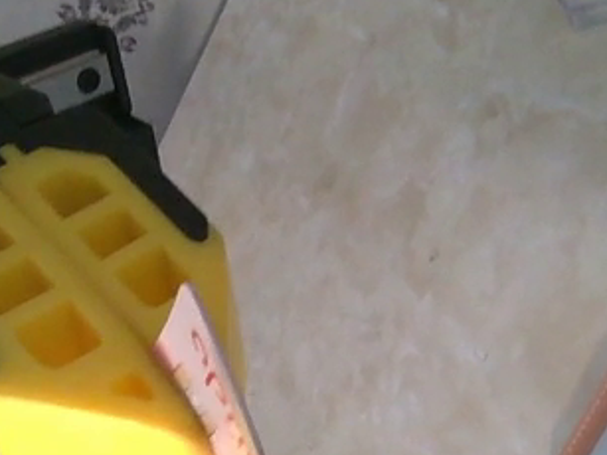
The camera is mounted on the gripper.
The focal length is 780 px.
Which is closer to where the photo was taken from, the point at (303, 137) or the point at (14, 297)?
the point at (14, 297)

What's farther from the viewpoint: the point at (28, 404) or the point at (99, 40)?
the point at (99, 40)

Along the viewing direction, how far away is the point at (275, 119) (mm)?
509 millimeters

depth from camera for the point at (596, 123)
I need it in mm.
292 millimeters

